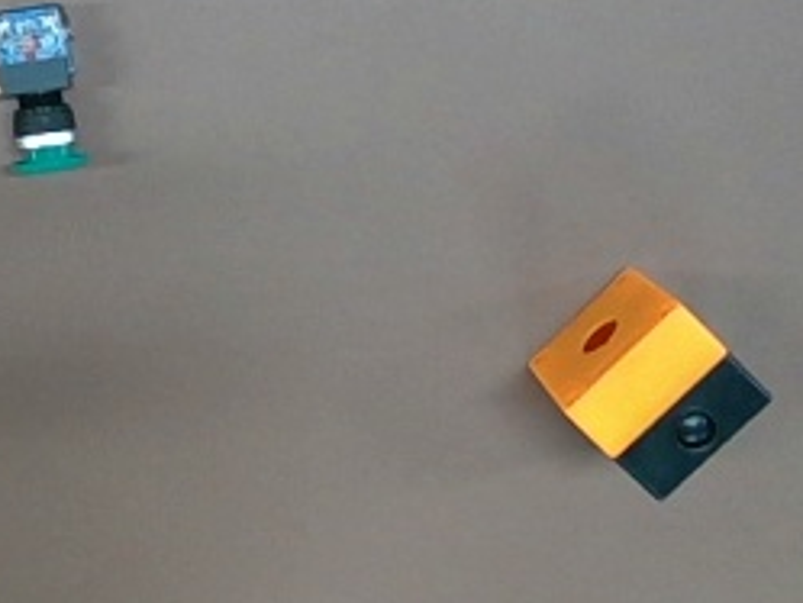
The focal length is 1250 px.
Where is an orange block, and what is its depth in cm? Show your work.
Location: (636, 349)
Edge pixels: (568, 416), (682, 307)
Size in pixels = sqrt((682 - 568)^2 + (416 - 307)^2) = 158 px
True size: about 7.0 cm
Depth = focal length * true size / size in pixels = 1250 * 7.0 / 158 = 55.4 cm
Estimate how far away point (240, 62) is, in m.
0.61
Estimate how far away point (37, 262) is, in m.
0.63
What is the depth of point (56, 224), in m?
0.62
